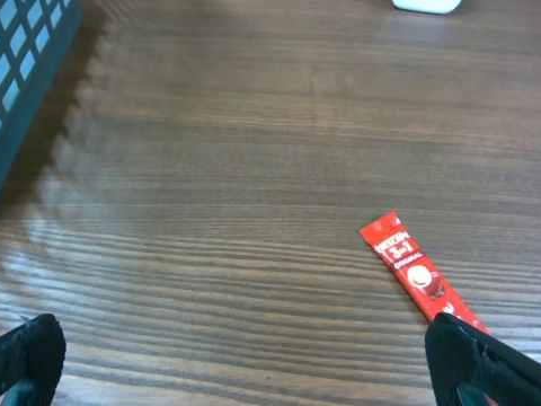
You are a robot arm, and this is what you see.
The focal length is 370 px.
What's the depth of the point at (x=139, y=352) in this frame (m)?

Approximately 0.231 metres.

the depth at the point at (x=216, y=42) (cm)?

Approximately 41.1 centimetres.

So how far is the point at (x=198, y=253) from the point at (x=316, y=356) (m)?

Approximately 0.110 metres.

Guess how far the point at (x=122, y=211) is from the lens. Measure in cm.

Approximately 28.3 centimetres.

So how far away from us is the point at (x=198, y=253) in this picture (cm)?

Approximately 27.3 centimetres.

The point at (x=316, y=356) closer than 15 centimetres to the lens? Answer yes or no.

No.

